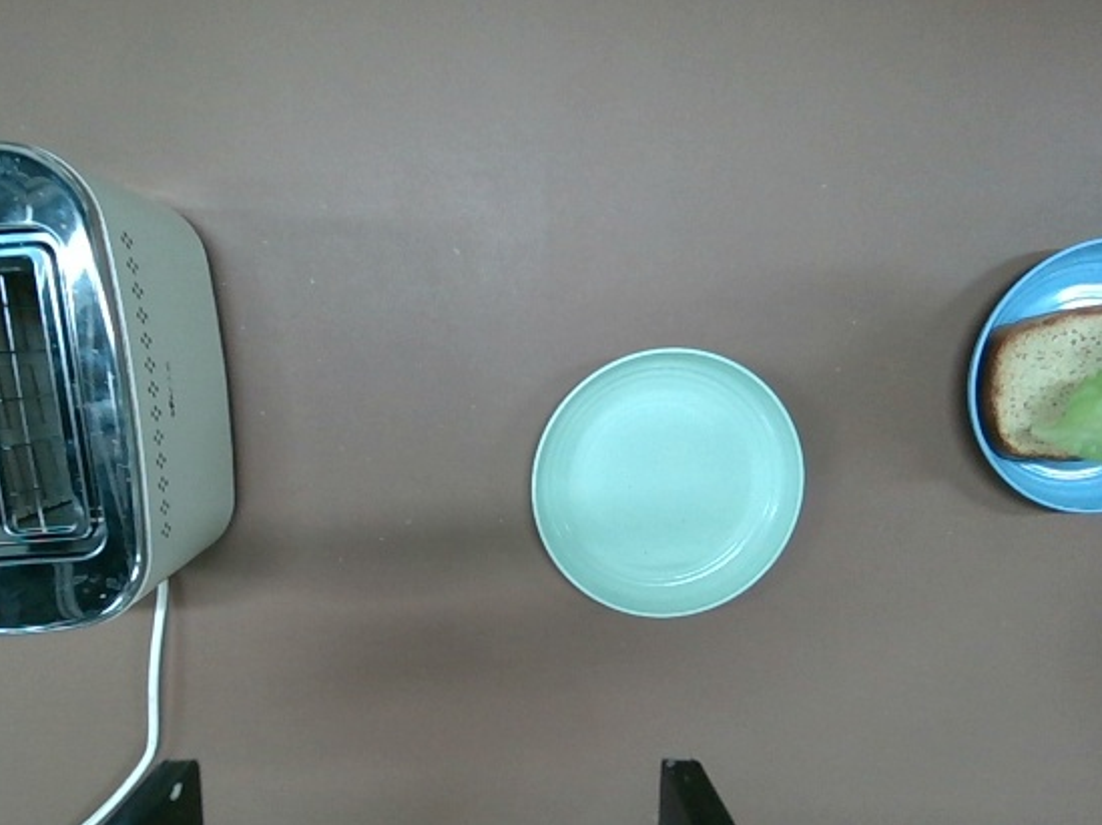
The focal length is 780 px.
Input: Determine whether the green plate is wider than 0.4 metres.
Output: No
Input: What's the 3D distance the green plate at <669, 474> to the toaster at <67, 288>?
Output: About 0.407 metres
Input: From where the camera stands, is the toaster or the green plate closer?
Output: The toaster
